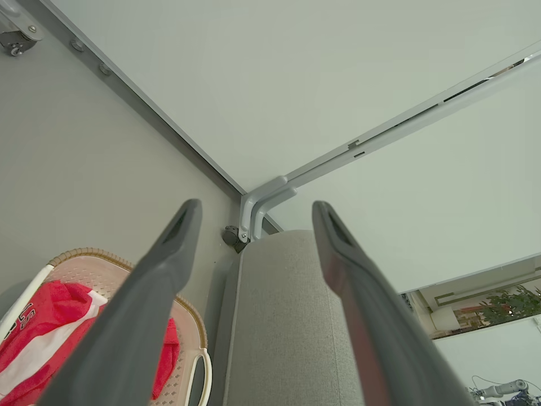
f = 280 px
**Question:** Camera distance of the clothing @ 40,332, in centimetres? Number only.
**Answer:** 34.2

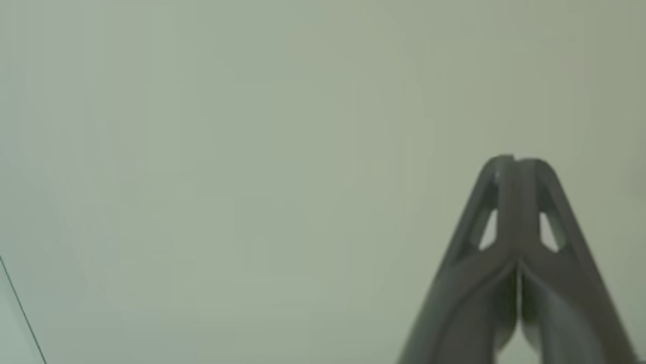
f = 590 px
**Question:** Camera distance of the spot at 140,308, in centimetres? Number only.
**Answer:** 116.8

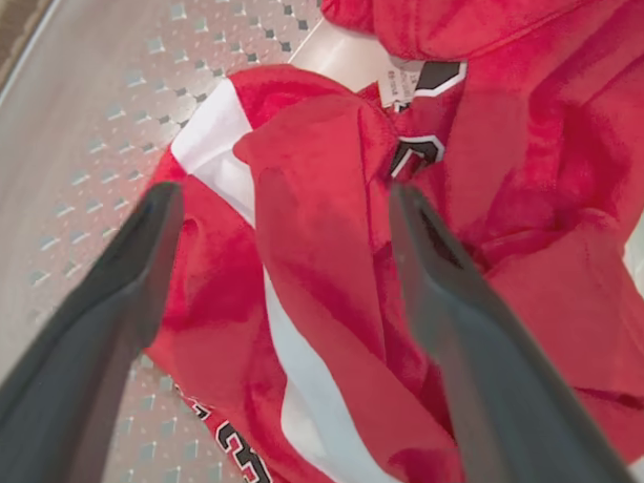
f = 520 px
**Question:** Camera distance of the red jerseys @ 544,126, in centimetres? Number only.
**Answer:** 19.2

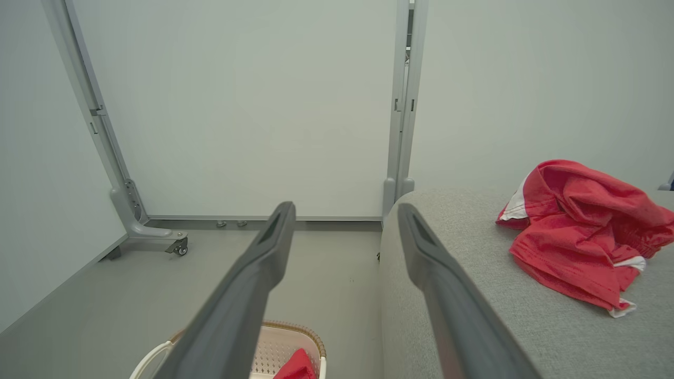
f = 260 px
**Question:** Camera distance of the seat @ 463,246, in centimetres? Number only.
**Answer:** 37.4

